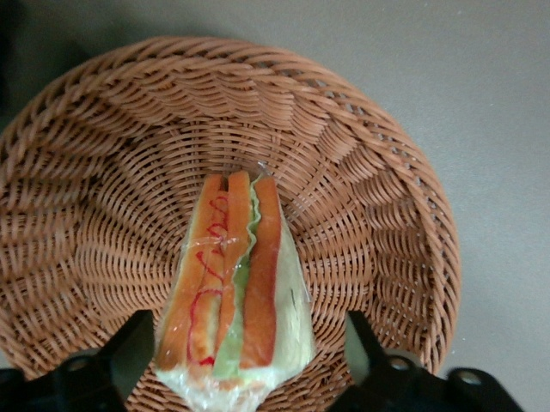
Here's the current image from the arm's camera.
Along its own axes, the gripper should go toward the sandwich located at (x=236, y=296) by five millimetres left and twenty-one millimetres up.
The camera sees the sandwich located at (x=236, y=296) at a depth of one hundred thirty-seven millimetres.
